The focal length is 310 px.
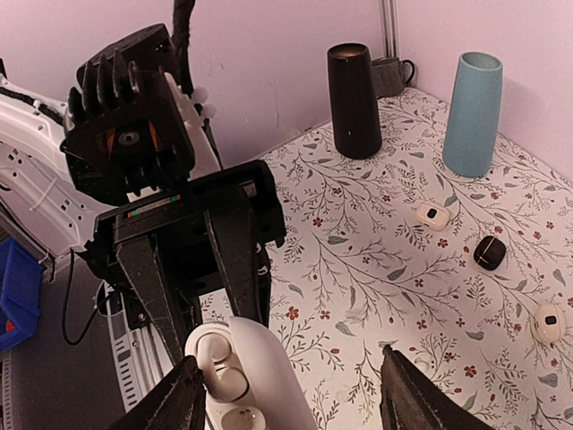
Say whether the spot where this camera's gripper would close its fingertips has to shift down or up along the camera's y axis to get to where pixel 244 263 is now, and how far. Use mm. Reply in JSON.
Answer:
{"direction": "up", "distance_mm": 31}

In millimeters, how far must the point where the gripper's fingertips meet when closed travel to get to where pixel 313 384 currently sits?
299

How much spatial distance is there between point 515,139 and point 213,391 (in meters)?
0.700

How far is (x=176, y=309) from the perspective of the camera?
0.119m

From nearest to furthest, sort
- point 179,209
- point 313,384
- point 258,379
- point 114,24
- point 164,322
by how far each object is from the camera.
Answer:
1. point 258,379
2. point 164,322
3. point 179,209
4. point 313,384
5. point 114,24

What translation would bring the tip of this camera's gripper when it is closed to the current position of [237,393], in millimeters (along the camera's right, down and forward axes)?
(-19, 12, 1)

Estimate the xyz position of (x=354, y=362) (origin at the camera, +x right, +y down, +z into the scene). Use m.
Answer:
(0.084, 0.188, 0.349)

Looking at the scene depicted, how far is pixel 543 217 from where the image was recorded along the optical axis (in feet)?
1.304

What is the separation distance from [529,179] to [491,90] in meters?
0.219

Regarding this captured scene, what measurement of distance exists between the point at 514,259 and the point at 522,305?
0.077 meters

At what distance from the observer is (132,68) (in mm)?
73

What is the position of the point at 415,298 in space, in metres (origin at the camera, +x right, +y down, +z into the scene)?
(0.176, 0.117, 0.384)

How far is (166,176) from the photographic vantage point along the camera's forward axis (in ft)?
0.353

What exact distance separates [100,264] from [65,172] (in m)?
0.227

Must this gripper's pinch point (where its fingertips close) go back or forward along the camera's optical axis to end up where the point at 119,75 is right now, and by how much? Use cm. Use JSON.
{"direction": "back", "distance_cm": 2.1}

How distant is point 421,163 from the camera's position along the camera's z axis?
1.781ft

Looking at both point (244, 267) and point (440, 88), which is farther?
point (440, 88)

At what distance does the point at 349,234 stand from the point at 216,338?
0.393 meters

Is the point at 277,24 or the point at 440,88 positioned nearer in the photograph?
the point at 277,24

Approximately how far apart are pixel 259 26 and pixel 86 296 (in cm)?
65.3

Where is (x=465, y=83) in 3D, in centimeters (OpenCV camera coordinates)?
(26.6, -19.5, 37.8)

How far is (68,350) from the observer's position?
0.434 metres

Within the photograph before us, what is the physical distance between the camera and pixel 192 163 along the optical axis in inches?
4.40

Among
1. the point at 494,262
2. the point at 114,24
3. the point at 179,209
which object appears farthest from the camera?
the point at 114,24

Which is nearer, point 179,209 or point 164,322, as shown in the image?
point 164,322

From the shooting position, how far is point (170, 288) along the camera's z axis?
12.3 cm

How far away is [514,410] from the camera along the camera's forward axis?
0.246m
